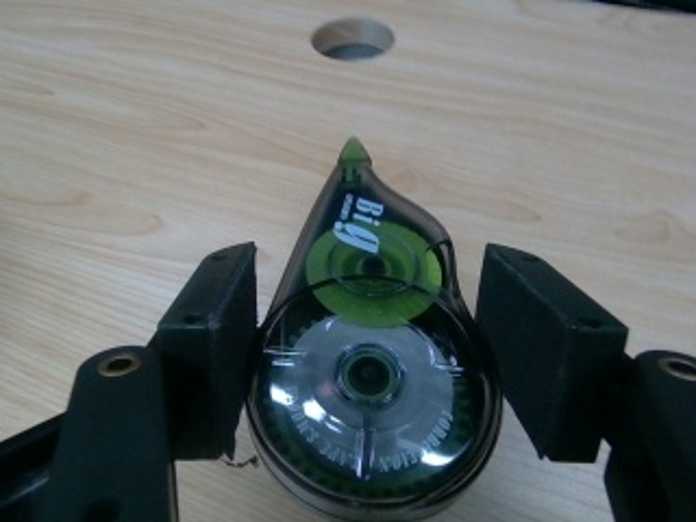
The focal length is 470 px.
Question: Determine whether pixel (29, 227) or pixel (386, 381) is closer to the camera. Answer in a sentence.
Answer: Pretty sure it's pixel (386, 381).

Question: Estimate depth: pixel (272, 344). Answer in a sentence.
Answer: I'd say 7.8 cm.

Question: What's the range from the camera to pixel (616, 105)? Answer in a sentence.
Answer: Its depth is about 24.1 cm.

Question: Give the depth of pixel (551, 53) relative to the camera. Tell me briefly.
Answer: Close to 26.9 cm.

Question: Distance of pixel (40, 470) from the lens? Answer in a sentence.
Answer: I'd estimate 6.2 cm.

